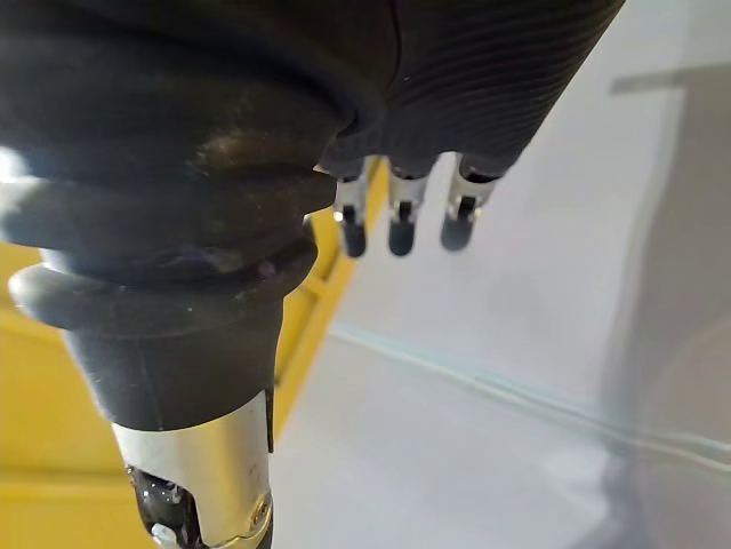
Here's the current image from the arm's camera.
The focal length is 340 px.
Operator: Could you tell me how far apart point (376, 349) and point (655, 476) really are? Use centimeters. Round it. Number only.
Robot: 58
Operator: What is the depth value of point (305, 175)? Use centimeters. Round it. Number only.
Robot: 6
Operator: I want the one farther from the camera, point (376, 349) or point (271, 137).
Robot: point (376, 349)
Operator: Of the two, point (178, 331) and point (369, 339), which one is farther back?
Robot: point (369, 339)
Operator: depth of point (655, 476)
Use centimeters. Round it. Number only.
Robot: 54
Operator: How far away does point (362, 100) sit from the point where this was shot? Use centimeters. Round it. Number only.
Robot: 6
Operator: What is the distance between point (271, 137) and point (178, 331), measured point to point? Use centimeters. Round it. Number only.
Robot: 4
